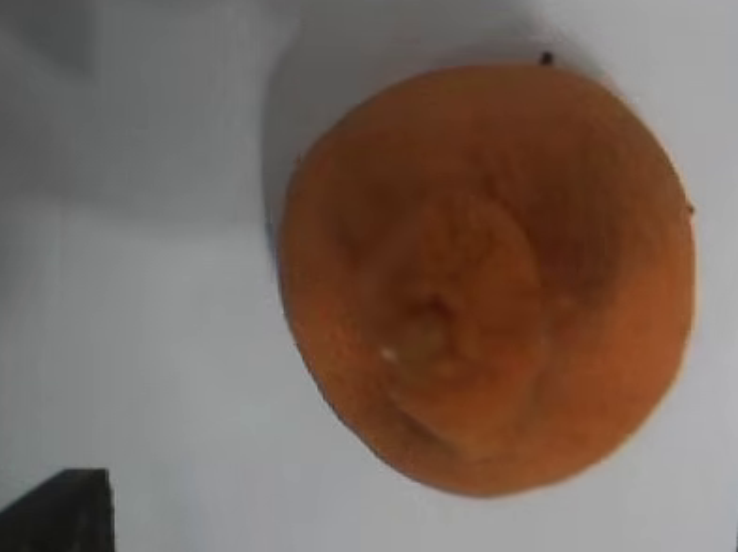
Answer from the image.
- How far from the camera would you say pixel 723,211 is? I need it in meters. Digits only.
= 0.170
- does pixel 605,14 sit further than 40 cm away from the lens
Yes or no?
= No.
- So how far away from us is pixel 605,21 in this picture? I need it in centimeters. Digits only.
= 16.6
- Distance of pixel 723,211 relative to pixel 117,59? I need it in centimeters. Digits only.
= 11.3
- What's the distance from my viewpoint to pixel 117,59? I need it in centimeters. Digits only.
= 18.0
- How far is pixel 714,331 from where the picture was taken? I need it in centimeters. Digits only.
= 17.6
